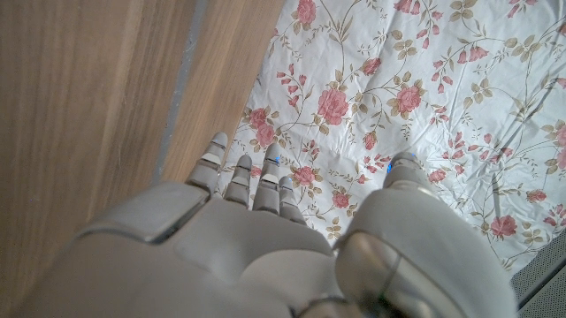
The spot at pixel (x=263, y=41) has a depth from the camera of 18 inches.
Seen from the camera, the spot at pixel (x=436, y=178) lies at a depth of 20 inches.
The camera is separated from the spot at pixel (x=452, y=160) by 19 inches.
The spot at pixel (x=372, y=81) appears at a camera distance of 19 inches.
